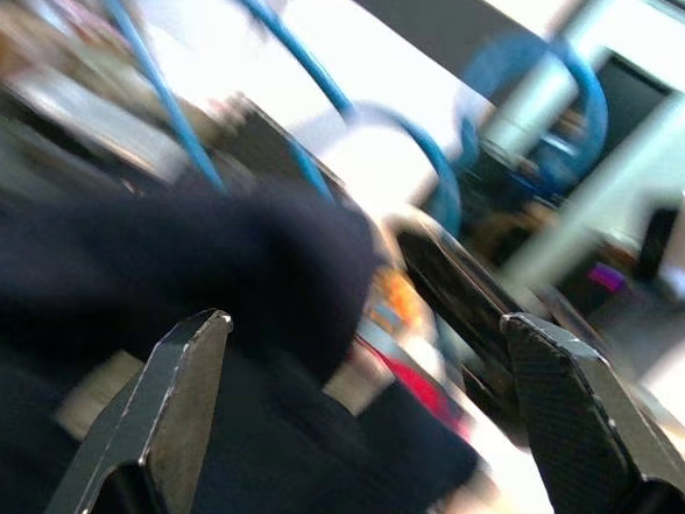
[request] Check whether the distance from the camera to pixel (108, 438) exceeds 1 in.
[A] Yes [B] No
[reply] A
[request] Figure out whether pixel (537, 351) or pixel (593, 435) is nearer the camera.
[A] pixel (537, 351) [B] pixel (593, 435)
[reply] B
[request] Tell me the distance from the viewpoint to pixel (553, 351).
[A] 1.6 in [B] 0.8 in [C] 7.2 in [D] 3.4 in
[reply] D
[request] Between pixel (537, 351) and pixel (593, 435), how far is it?
[A] 0.9 in [B] 0.2 in [C] 0.3 in [D] 0.5 in
[reply] A
[request] How far back from the lens is pixel (635, 451)?
[A] 3.7 in [B] 2.5 in [C] 5.5 in
[reply] B
[request] Of pixel (530, 382) and pixel (161, 396), which sits deeper in the scene?
[A] pixel (530, 382) [B] pixel (161, 396)
[reply] A
